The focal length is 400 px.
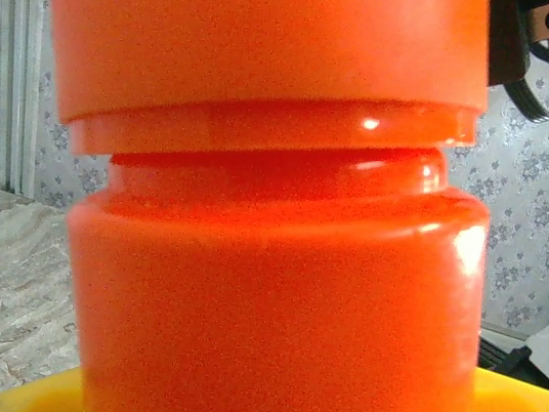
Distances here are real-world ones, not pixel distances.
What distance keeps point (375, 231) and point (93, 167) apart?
73.4 centimetres

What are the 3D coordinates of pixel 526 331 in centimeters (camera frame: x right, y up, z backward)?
(46.0, -22.8, -71.9)

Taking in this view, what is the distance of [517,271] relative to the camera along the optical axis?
685 millimetres

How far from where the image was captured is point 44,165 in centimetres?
71.2

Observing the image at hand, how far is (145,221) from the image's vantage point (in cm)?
4.9

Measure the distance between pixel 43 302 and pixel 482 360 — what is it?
61.0cm

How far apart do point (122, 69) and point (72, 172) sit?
745 millimetres

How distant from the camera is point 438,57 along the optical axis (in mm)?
49

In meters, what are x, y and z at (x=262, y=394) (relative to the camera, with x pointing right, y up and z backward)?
(-0.001, -0.023, -0.048)

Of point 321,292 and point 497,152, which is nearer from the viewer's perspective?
point 321,292

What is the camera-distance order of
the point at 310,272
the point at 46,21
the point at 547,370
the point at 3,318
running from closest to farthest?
the point at 310,272
the point at 547,370
the point at 3,318
the point at 46,21

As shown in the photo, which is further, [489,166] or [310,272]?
[489,166]

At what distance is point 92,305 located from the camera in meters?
0.054

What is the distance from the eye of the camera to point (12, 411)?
0.061 metres

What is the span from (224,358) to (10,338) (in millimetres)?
465

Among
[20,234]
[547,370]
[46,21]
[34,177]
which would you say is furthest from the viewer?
[34,177]

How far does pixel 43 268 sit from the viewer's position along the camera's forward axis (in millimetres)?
519

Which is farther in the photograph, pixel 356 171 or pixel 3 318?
pixel 3 318

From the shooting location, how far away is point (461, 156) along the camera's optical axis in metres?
0.638

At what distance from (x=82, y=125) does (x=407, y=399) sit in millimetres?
56

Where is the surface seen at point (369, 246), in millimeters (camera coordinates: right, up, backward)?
(11, -5, -47)

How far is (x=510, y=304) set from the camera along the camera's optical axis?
0.710 meters
